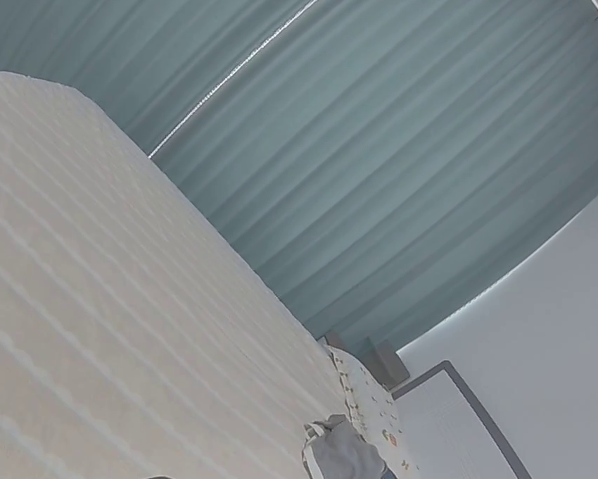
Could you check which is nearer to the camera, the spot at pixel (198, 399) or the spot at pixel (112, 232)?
spot at pixel (198, 399)
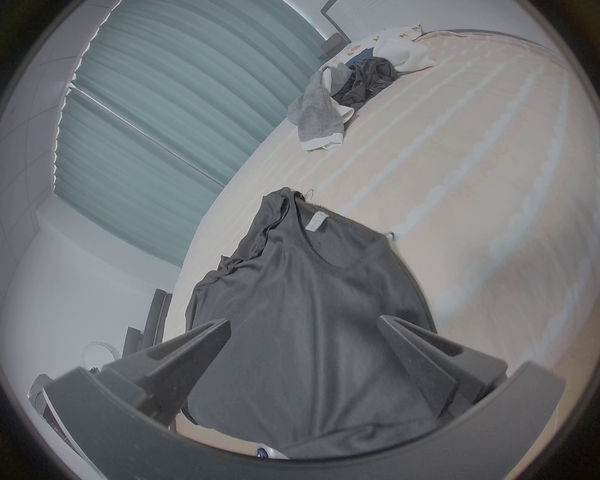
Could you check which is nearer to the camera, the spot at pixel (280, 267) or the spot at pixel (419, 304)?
spot at pixel (419, 304)
